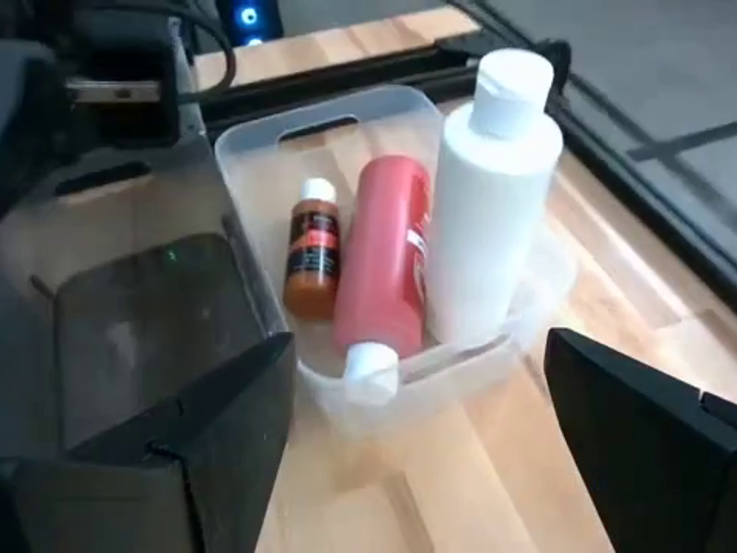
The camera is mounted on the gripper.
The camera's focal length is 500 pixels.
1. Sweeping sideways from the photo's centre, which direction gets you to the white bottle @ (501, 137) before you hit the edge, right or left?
Right.
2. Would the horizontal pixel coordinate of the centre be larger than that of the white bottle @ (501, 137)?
No.
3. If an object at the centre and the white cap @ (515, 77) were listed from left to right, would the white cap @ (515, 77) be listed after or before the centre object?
After.
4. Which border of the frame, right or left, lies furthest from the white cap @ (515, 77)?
Left.
